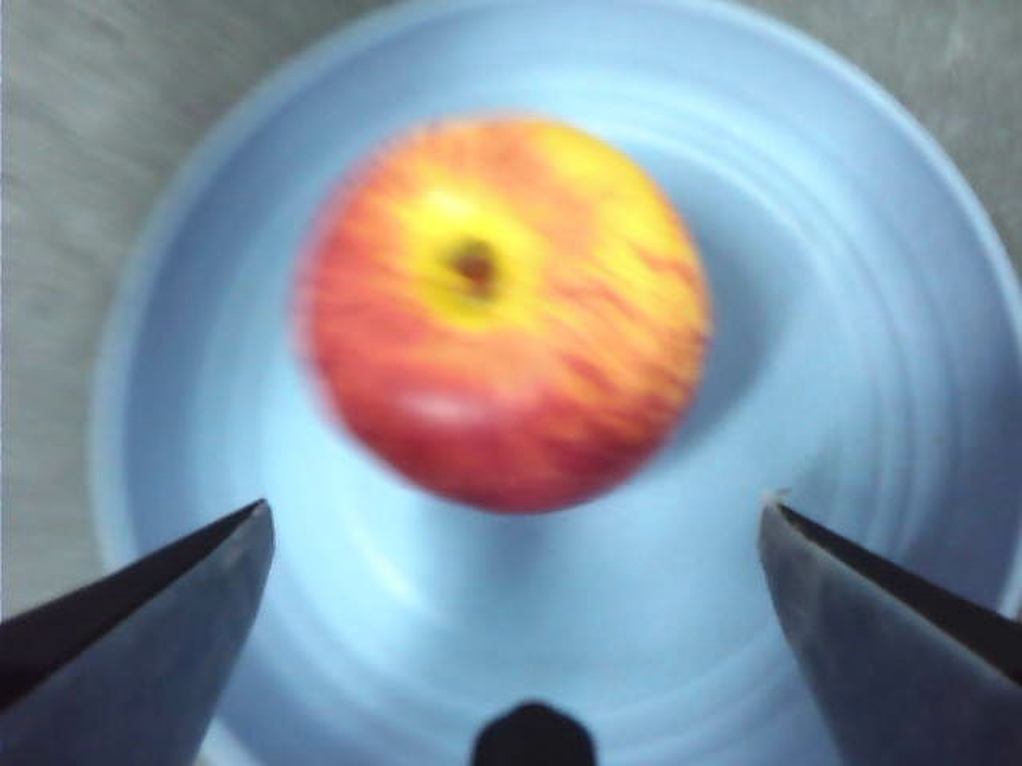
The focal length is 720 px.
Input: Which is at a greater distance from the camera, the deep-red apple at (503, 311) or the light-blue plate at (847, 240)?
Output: My answer is the light-blue plate.
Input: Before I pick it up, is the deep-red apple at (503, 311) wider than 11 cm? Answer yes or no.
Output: no
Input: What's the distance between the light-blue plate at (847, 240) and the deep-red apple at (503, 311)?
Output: 10.5 cm or so.
